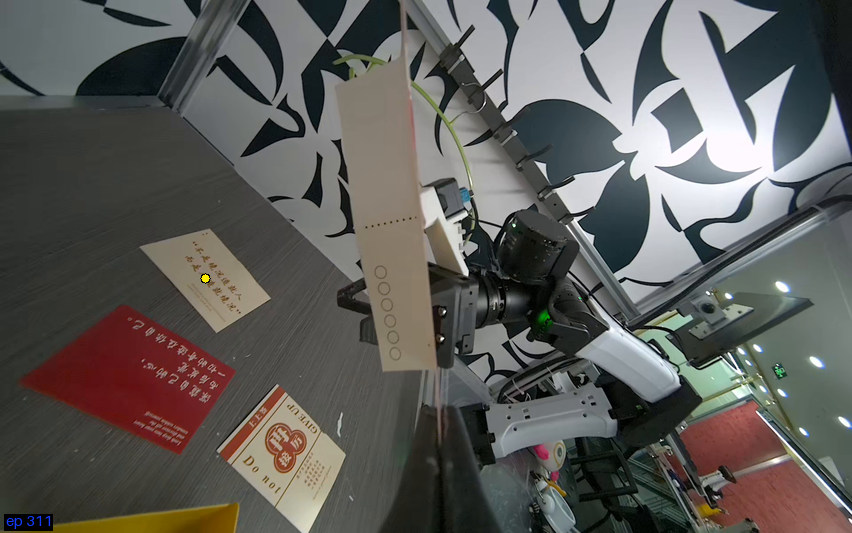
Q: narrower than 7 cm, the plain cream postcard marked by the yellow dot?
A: No.
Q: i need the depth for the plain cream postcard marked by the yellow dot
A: Roughly 43.3 cm.
